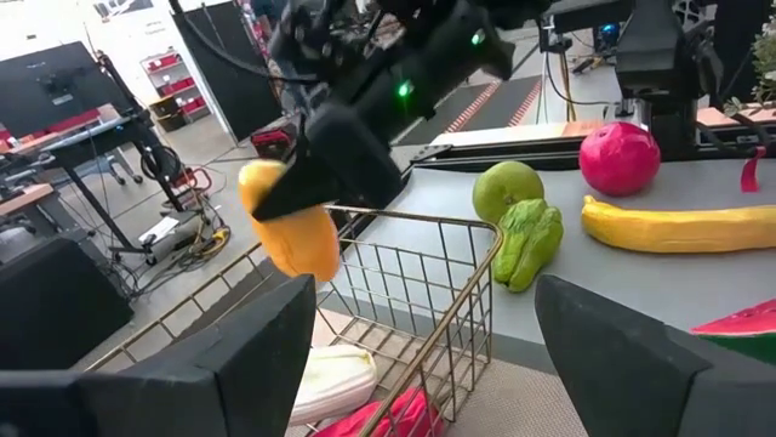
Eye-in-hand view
What sign is the yellow fruit at (734, 230)'s horizontal offset from centre if rightward counts as positive, positive or negative? Positive
If you had to nudge the yellow fruit at (734, 230) into the gripper's reach, which direction, left or right, in the camera frame would you nudge it? Left
